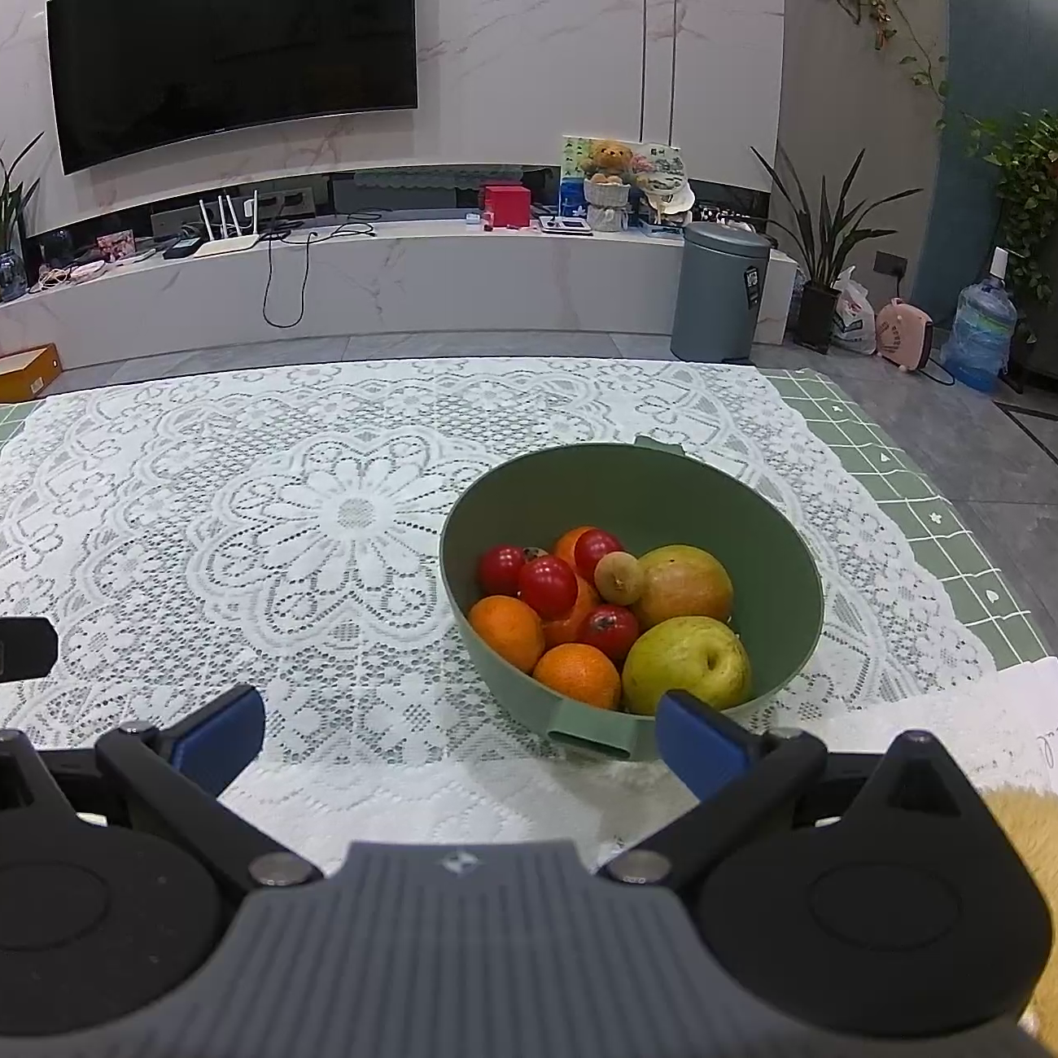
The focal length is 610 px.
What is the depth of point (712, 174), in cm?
163.6
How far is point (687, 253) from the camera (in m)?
1.487
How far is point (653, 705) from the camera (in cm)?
26.6
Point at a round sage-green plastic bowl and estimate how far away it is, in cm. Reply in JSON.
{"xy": [644, 490], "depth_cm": 36.9}
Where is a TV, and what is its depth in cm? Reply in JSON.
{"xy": [143, 75], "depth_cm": 127.4}
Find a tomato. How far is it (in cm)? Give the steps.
Position in the image: (545, 582)
Opposite edges: (525, 564), (571, 607)
Apparent size = sqrt((571 - 525)**2 + (607 - 564)**2) = 63 px
True size ~ 3.2 cm
Depth = focal length * true size / apparent size = 610 * 3.2 / 63 = 31.0 cm
